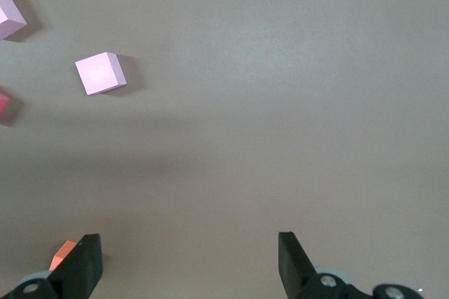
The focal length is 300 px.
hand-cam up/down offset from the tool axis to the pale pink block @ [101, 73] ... Up 4.4 in.
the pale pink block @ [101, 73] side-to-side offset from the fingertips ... Left 7.1 in.
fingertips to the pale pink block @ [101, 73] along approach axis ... 15.1 in.
